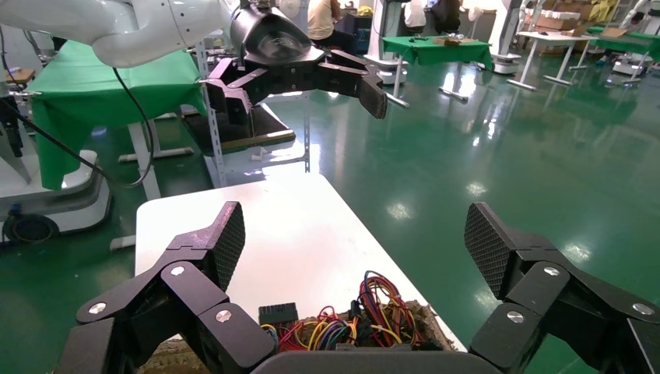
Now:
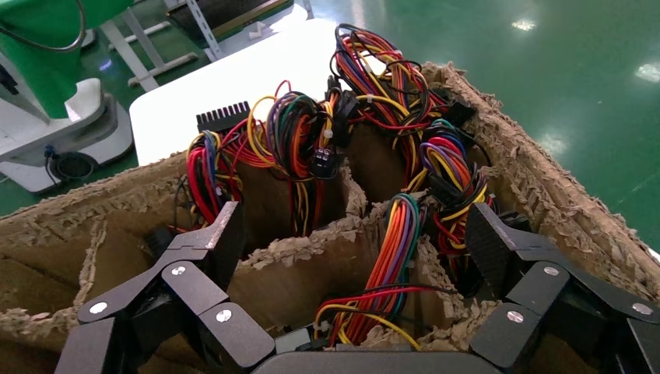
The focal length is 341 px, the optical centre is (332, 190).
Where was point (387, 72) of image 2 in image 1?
[390, 304]
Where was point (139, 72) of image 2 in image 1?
[144, 164]
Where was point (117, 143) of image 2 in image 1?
[88, 216]
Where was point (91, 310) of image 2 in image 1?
on the gripper
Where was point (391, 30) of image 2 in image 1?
[368, 176]
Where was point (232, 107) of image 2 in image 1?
[284, 306]
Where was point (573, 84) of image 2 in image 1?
hidden
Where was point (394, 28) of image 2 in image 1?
[372, 175]
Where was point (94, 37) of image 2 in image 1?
hidden
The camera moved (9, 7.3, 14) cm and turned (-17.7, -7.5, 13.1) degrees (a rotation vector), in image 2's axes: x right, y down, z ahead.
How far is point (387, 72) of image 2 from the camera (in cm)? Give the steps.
Match in image 1: (390, 304)
Lens distortion: small
Without the rotation = (390, 304) rotated by (17.7, 7.5, -13.1) degrees = (446, 177)
Shift in y = 177 - 72 = 105 px
Pixels from centre = 177 - 190 = -13 px
Depth = (focal length * move down - pixels from centre * move ahead) / shift = (341 * 7.3 - (-13) * 14) / 105 = (2489.3 - (-182)) / 105 = 2671.3 / 105 = 25.4 cm
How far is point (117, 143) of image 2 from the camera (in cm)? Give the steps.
Match in image 1: (88, 216)
Lens distortion: small
Without the rotation = (88, 216) rotated by (17.7, 7.5, -13.1) degrees = (149, 159)
Shift in x = 149 - 117 = 32 px
Pixels from centre = 149 - 332 = -183 px
Depth = (focal length * move right - pixels from centre * move ahead) / shift = (341 * 9 - (-183) * 14) / 32 = (3069 - (-2562)) / 32 = 5631 / 32 = 176.0 cm
